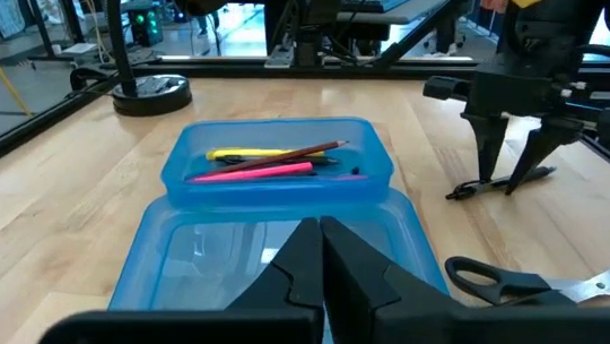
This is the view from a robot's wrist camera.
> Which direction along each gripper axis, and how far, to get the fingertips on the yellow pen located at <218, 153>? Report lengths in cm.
left: 8.4, down: 7.8, forward: 31.1
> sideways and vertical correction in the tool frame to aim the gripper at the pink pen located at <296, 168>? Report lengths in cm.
right: 0.5, down: 7.9
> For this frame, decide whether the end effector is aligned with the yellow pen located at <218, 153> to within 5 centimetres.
no
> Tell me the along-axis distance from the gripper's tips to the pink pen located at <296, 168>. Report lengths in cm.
26.7
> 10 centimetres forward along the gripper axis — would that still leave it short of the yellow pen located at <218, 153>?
yes
